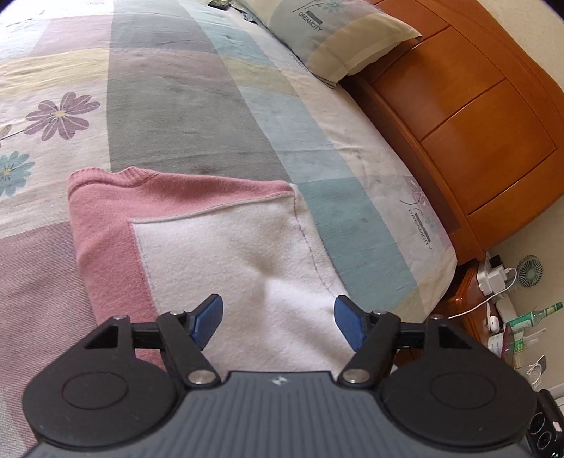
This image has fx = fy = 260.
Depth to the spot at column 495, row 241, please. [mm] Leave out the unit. 558
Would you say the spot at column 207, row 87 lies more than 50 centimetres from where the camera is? no
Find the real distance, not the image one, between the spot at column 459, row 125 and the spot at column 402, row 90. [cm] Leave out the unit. 20.9
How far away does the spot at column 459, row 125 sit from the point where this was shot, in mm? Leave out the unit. 581
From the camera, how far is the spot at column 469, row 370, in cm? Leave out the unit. 5.6
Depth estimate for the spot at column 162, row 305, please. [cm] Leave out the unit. 17.1
